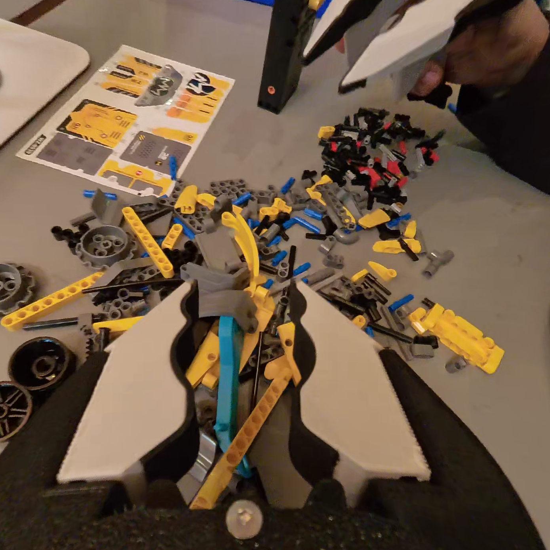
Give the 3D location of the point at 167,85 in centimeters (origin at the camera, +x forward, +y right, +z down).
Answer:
(34.7, -11.2, -19.0)

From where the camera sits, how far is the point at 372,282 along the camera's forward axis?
25.7 centimetres

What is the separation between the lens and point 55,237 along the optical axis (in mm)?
221

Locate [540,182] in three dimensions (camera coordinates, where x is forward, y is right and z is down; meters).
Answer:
(0.365, 0.266, -0.088)

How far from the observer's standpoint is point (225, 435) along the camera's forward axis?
15.9 cm

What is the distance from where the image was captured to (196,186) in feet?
0.896

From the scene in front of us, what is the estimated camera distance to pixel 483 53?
28.1 cm

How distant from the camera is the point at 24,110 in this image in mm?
284

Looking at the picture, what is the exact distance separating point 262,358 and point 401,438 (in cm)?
14.2

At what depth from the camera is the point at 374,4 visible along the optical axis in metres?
0.231

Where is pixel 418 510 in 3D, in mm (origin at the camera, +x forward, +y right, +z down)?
(54, 25, 42)

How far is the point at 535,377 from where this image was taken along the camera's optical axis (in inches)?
9.57

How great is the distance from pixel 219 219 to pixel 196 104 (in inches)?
6.46

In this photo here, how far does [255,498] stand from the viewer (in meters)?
0.153

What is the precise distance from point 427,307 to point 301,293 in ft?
0.571
